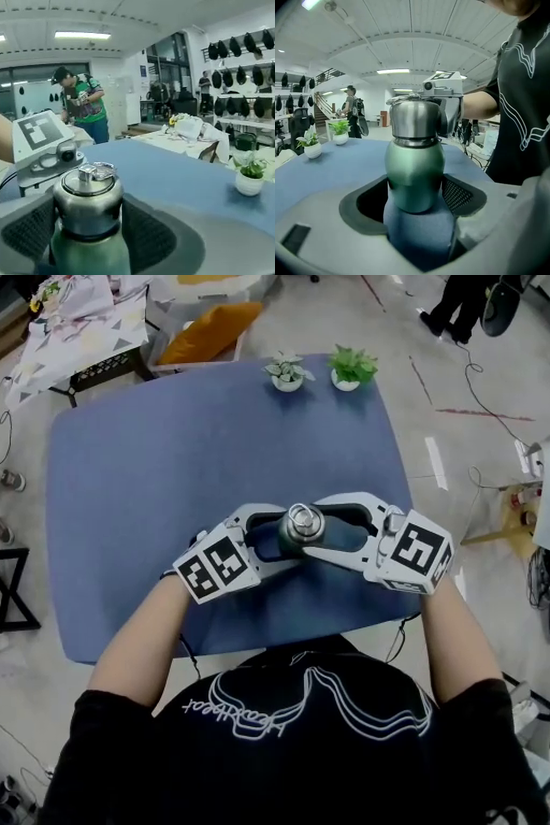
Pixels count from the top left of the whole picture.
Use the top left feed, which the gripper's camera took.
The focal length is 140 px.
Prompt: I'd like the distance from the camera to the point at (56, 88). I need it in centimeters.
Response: The point at (56, 88) sits about 377.7 centimeters away.

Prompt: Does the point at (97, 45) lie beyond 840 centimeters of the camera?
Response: no

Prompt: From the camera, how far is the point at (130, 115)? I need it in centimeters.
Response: That's 469.1 centimeters.

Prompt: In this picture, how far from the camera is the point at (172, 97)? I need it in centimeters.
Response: 600.5 centimeters.

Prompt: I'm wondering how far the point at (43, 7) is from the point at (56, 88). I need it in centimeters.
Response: I get 273.5 centimeters.

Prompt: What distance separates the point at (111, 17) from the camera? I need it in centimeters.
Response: Depth: 227.4 centimeters.

